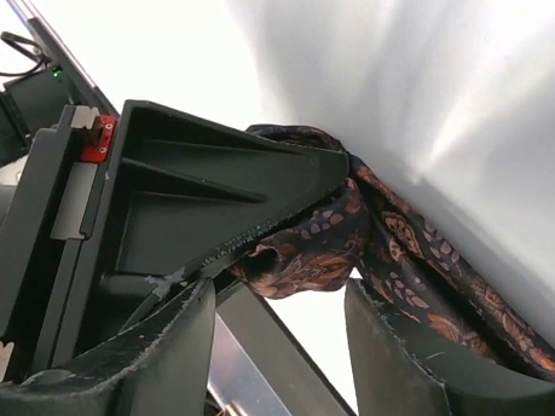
Say whether point x=464, y=235 is located less than 9 cm from the camera that shot this. (yes/no) no
Please report the distance between the lens and point x=311, y=264. Tell me briefly. Relative to the camera, point x=311, y=264 sits at a depth of 17 cm.
Has point x=171, y=123 got more than 8 cm of space between it and the camera? (yes/no) yes
Checking: how far is point x=76, y=17 from my camera right now? Tell me briefly. Point x=76, y=17 appears at a camera distance of 43 cm.
Please give distance of point x=464, y=235 from point x=311, y=264. Tell me briefly. Going straight from point x=464, y=235 to point x=311, y=264 covers 5 cm.
Compute the depth of point x=377, y=7 in camera coordinates. Tell me briefly. The distance between the lens and point x=377, y=7 is 14 cm.
